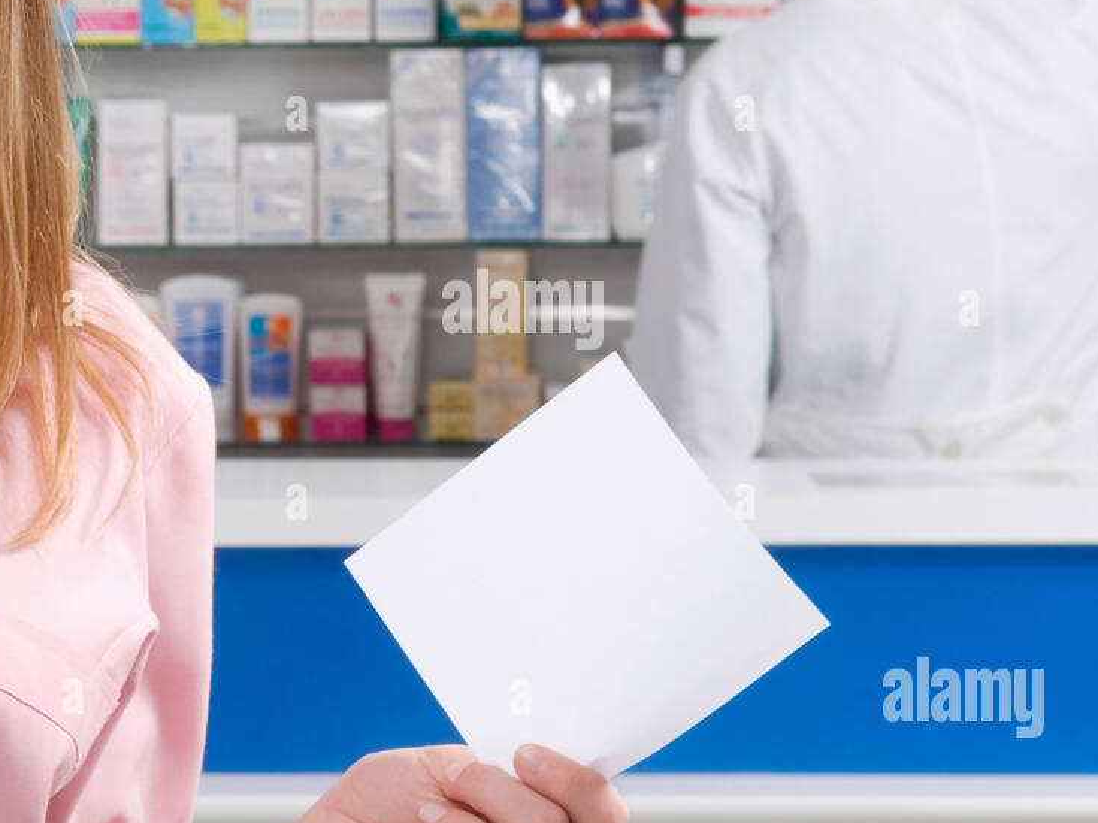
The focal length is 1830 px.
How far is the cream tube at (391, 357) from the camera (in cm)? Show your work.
Edges: (394, 273), (394, 442)
Actual size ≈ 31.9 cm
Size in pixels = 442 - 273 = 169 px
Depth = focal length * actual size / size in pixels = 1830 * 31.9 / 169 = 345.4 cm
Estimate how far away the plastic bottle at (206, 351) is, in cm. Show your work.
Edges: (222, 276), (219, 440)
Actual size ≈ 31.1 cm
Size in pixels = sqrt((222 - 219)^2 + (440 - 276)^2) = 164 px
Depth = focal length * actual size / size in pixels = 1830 * 31.1 / 164 = 347.0 cm
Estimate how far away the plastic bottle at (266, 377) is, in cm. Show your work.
Edges: (270, 293), (270, 443)
Actual size ≈ 28.5 cm
Size in pixels = 443 - 293 = 150 px
Depth = focal length * actual size / size in pixels = 1830 * 28.5 / 150 = 347.7 cm
